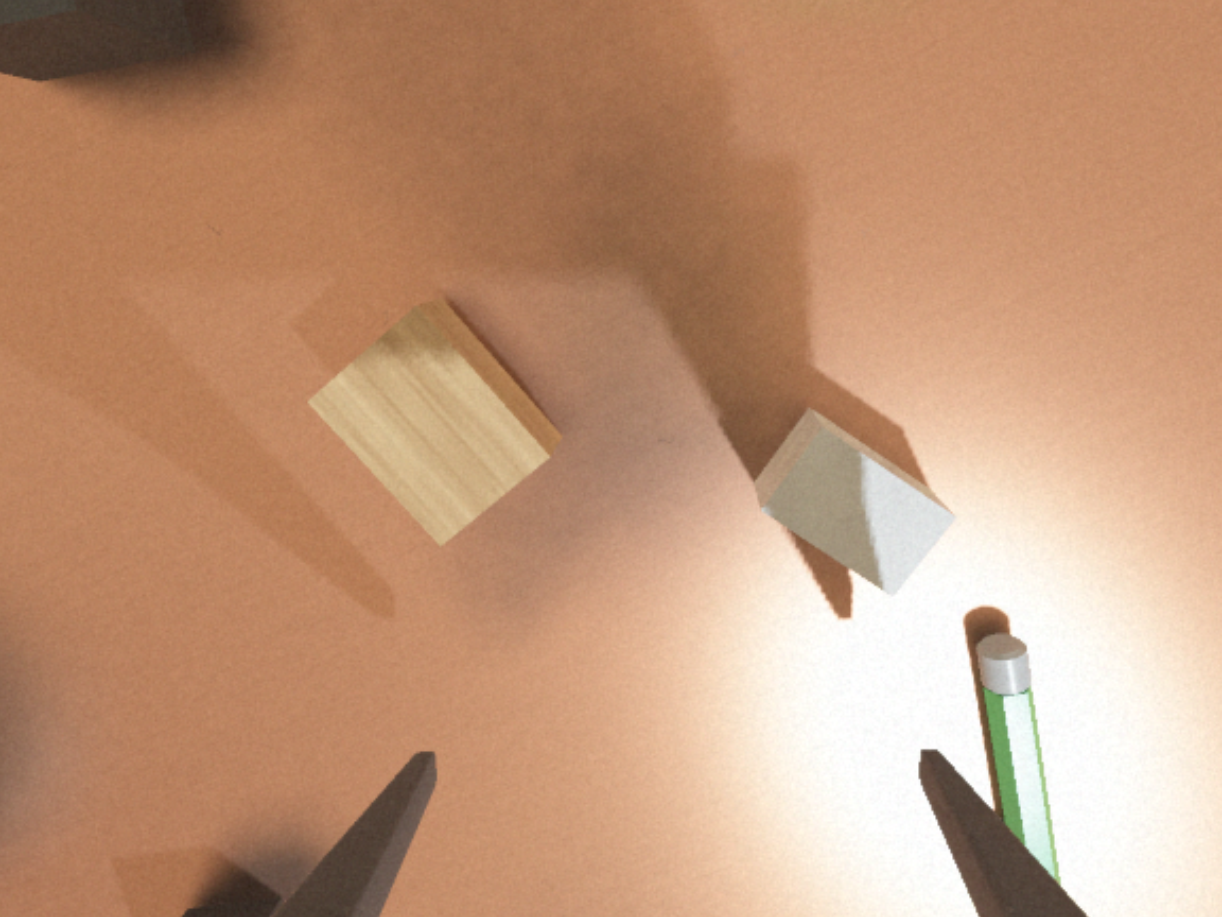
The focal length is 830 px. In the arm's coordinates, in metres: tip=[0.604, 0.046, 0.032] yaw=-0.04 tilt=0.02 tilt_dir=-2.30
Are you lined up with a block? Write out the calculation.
Block: at (851, 504)
Going straight down, the gripper lands at: (677, 686)
Gap right in the picture ≈ 0.034 m
Gap up in the picture ≈ 0.048 m
Picture right, in the arm's axes = (cos(yaw), sin(yaw)) = (cos(-0.04), sin(-0.04)) = (0.999, -0.040)
Picture up, in the arm's axes = (-sin(yaw), cos(yaw)) = (0.040, 0.999)
Move = gap right · picture right + gap up · picture up = 0.034 · (0.999, -0.040) + 0.048 · (0.040, 0.999) = (0.036, 0.047) m
Target = tip + move = (0.604, 0.046) + (0.036, 0.047) = (0.640, 0.093) m
Length of the move = √(0.036² + 0.047²) = 0.059 m
Lined up (within 0.02 m)? 0.059 ≥ 0.02, so no
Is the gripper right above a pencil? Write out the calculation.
Pencil: at (1017, 746)
Going straight down, the gripper lands at: (677, 686)
Gap right in the picture ≈ 0.072 m
Gap up in the picture ≈ -0.008 m
Picture right, in the arm's axes = (cos(yaw), sin(yaw)) = (cos(-0.04), sin(-0.04)) = (0.999, -0.040)
Picture up, in the arm's axes = (-sin(yaw), cos(yaw)) = (0.040, 0.999)
Move = gap right · picture right + gap up · picture up = 0.072 · (0.999, -0.040) + (-0.008) · (0.040, 0.999) = (0.072, -0.011) m
Target = tip + move = (0.604, 0.046) + (0.072, -0.011) = (0.676, 0.035) m
Length of the move = √(0.072² + (-0.011)²) = 0.073 m
Lined up (within 0.02 m)? 0.073 ≥ 0.02, so no
